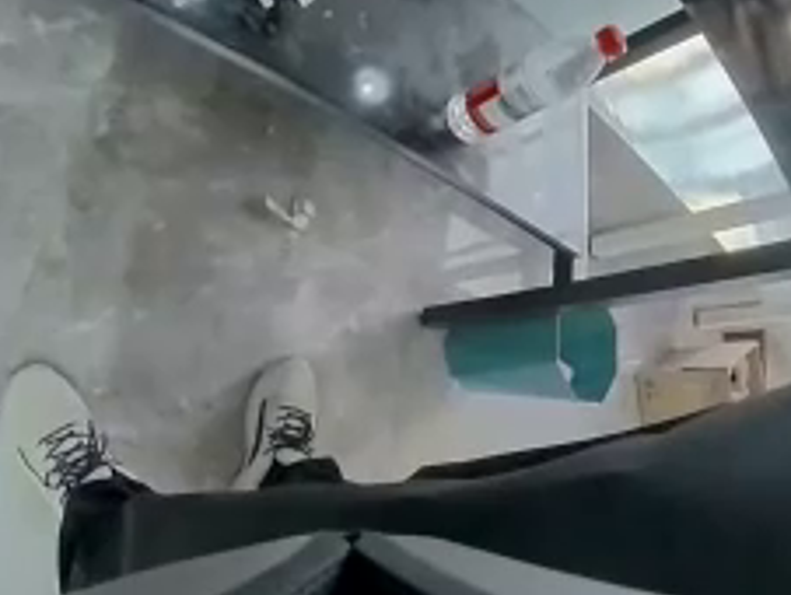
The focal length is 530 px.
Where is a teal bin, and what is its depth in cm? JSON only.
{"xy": [526, 355], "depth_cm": 88.8}
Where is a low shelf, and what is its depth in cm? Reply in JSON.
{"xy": [383, 43], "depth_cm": 59.4}
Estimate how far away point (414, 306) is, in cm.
102.9
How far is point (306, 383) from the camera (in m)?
0.833
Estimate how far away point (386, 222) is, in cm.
101.7
